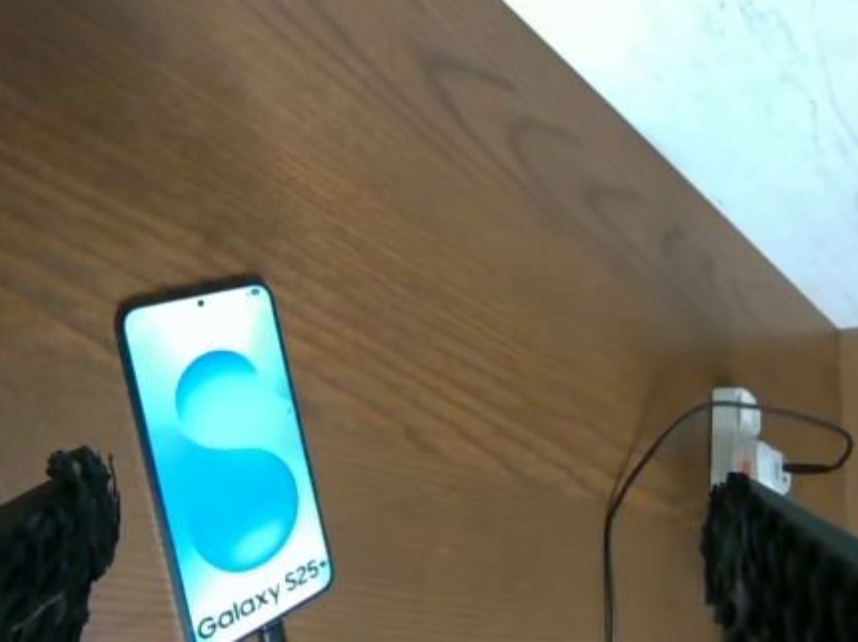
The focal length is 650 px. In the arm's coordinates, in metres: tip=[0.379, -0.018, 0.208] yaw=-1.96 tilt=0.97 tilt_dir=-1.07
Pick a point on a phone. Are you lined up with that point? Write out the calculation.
Phone: pixel (198, 333)
Going straight down, the gripper lands at: (24, 463)
Error right in the picture ≈ 0.061 m
Error up in the picture ≈ 0.057 m
Picture right, in the arm's axes = (cos(yaw), sin(yaw)) = (cos(-1.96), sin(-1.96)) = (-0.379, -0.925)
Picture up, in the arm's axes = (-sin(yaw), cos(yaw)) = (0.925, -0.379)
Move = error right × picture right + error up × picture up = 0.061 × (-0.379, -0.925) + 0.057 × (0.925, -0.379) = (0.030, -0.078) m
Goal = tip + move = (0.379, -0.018) + (0.030, -0.078) = (0.409, -0.096) m
Distance to move = √(0.030² + (-0.078)²) = 0.084 m
Lined up (within 0.02 m)? 0.084 ≥ 0.02, so no
